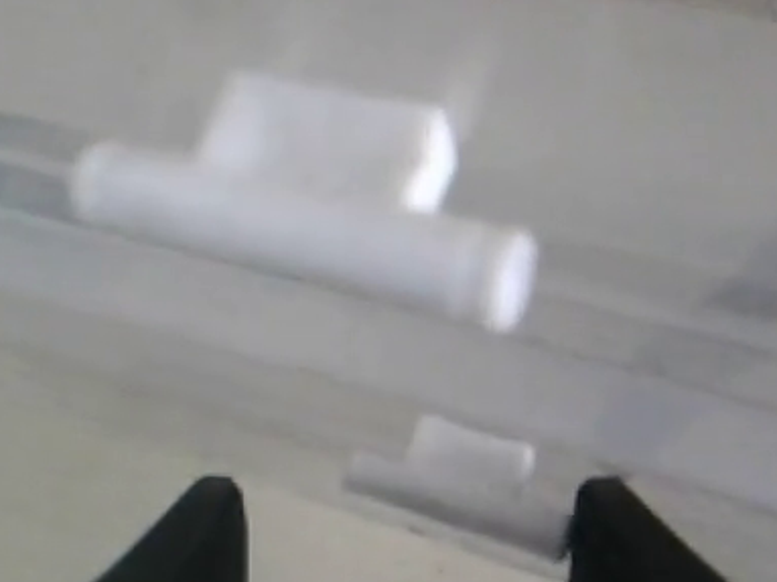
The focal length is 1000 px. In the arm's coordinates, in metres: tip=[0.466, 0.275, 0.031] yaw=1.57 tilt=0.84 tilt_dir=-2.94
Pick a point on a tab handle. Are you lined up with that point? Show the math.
Tab handle: pixel (307, 230)
Going straight down, the gripper lands at: (417, 543)
Offset right in the image ≈ 0.006 m (measured in the arm's xy plane; from this camera angle, the point appears left of the landing spot)
Offset up in the image ≈ 0.004 m
Image right, in the arm's axes = (cos(yaw), sin(yaw)) = (cos(1.57), sin(1.57)) = (0.001, 1.000)
Image up, in the arm's axes = (-sin(yaw), cos(yaw)) = (-1.000, 0.001)
Move = offset right × image right + offset up × image up = 0.006 × (0.001, 1.000) + 0.004 × (-1.000, 0.001) = (-0.004, 0.006) m
Goal = tip + move = (0.466, 0.275) + (-0.004, 0.006) = (0.462, 0.281) m
Length of the move = √((-0.004)² + 0.006²) = 0.007 m
Lined up (within 0.02 m)? 0.007 < 0.02, so yes
